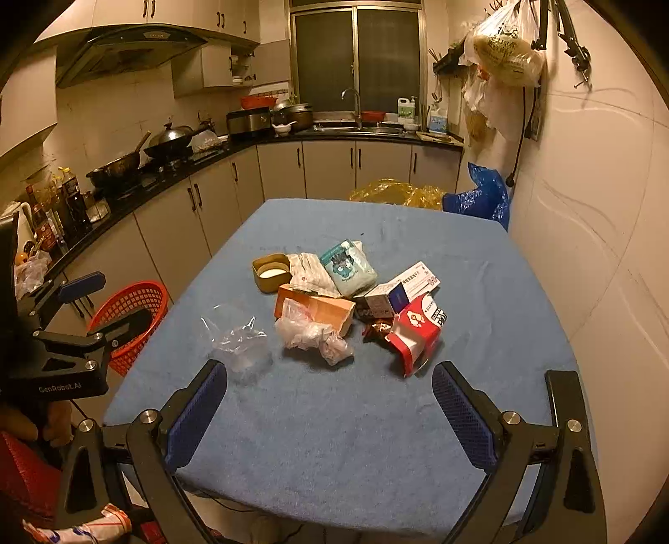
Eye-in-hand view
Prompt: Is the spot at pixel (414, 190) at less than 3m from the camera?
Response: Yes.

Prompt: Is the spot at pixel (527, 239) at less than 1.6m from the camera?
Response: Yes.

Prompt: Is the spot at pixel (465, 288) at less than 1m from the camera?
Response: Yes.

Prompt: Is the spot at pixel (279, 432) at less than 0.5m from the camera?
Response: Yes.

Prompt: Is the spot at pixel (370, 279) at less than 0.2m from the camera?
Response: No.

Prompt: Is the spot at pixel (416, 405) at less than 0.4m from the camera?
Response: Yes.

